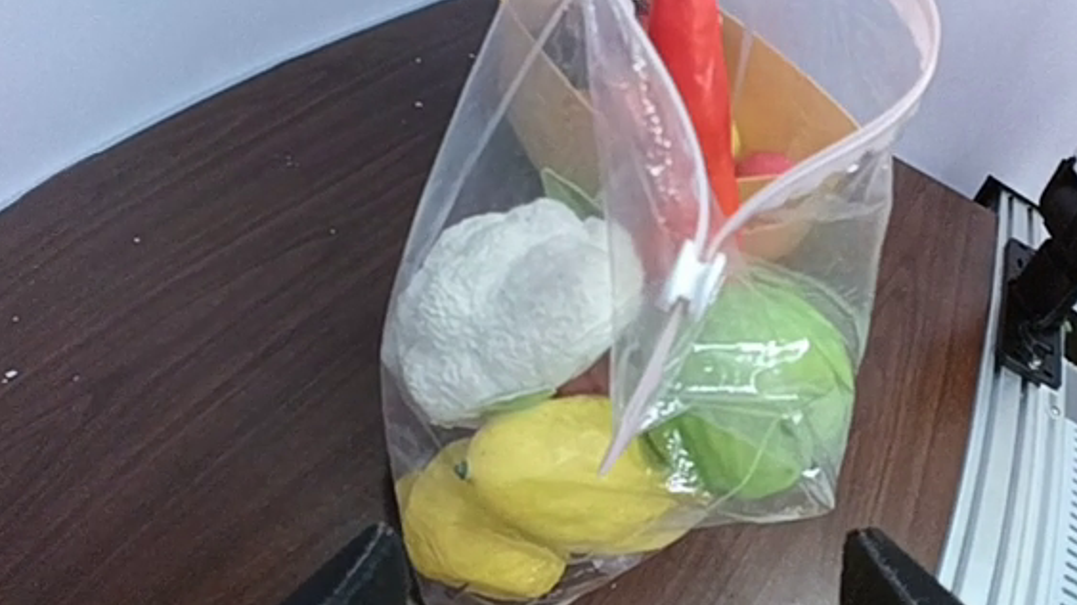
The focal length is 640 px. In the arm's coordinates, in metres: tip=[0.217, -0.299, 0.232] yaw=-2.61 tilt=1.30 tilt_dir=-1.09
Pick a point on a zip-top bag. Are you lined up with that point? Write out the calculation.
Zip-top bag: pixel (691, 324)
Going straight down, the gripper lands: below the picture
Error right in the picture ≈ 0.016 m
Error up in the picture ≈ 0.061 m
Picture right, in the arm's axes = (cos(yaw), sin(yaw)) = (cos(-2.61), sin(-2.61)) = (-0.862, -0.507)
Picture up, in the arm's axes = (-sin(yaw), cos(yaw)) = (0.507, -0.862)
Move = error right × picture right + error up × picture up = 0.016 × (-0.862, -0.507) + 0.061 × (0.507, -0.862) = (0.017, -0.061) m
New position = tip + move = (0.217, -0.299) + (0.017, -0.061) = (0.234, -0.360) m
Length of the move = √(0.017² + (-0.061)²) = 0.063 m
Lined up (within 0.02 m)? 0.063 ≥ 0.02, so no
